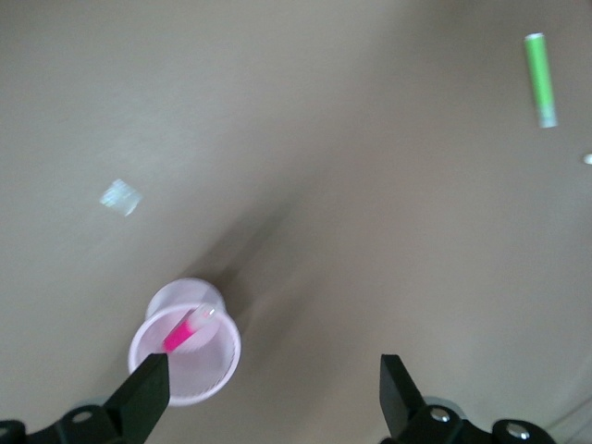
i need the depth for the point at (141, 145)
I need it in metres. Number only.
0.359
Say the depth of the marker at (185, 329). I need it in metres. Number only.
0.349
